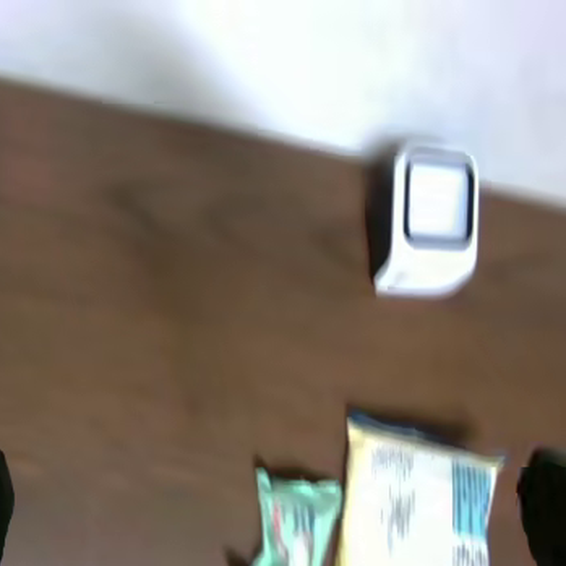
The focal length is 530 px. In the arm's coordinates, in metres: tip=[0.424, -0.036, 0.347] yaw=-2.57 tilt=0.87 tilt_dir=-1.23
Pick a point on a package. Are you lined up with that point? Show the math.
Package: at (422, 484)
Going straight down, the gripper lands at: (137, 495)
Error right in the image: about 0.214 m
Error up in the image: about 0.010 m
Image right, in the arm's axes = (cos(yaw), sin(yaw)) = (cos(-2.57), sin(-2.57)) = (-0.841, -0.541)
Image up, in the arm's axes = (-sin(yaw), cos(yaw)) = (0.541, -0.841)
Move = error right * image right + error up * image up = 0.214 * (-0.841, -0.541) + 0.010 * (0.541, -0.841) = (-0.175, -0.124) m
Target = tip + move = (0.424, -0.036) + (-0.175, -0.124) = (0.249, -0.160) m
Length of the move = sqrt((-0.175)^2 + (-0.124)^2) = 0.214 m
Lined up (within 0.02 m)? 0.214 >= 0.02, so no
